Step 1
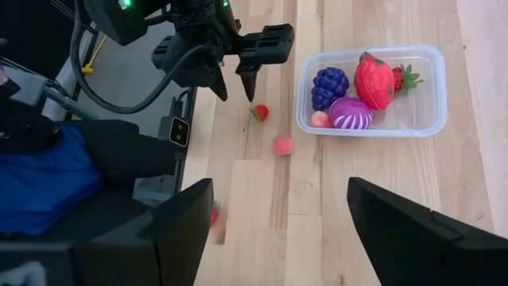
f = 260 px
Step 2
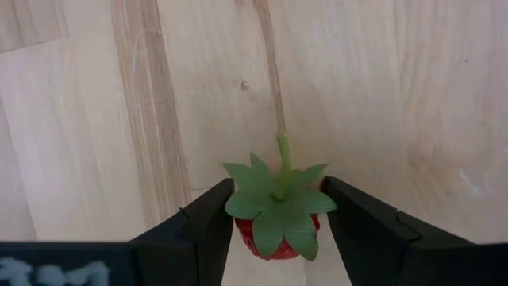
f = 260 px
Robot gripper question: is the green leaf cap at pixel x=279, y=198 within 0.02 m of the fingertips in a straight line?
Yes
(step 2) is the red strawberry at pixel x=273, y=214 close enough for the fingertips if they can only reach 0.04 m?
Yes
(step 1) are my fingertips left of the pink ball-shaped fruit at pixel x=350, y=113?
Yes
